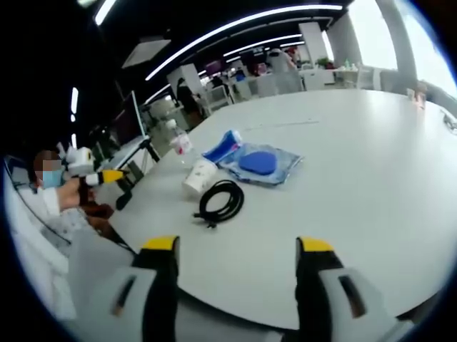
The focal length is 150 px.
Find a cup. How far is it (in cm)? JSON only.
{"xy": [196, 183], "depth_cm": 33.7}
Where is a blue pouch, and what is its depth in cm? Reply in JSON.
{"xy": [286, 159], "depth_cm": 33.8}
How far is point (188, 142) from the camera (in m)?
0.461
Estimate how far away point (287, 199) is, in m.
0.266
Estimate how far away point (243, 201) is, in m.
0.297
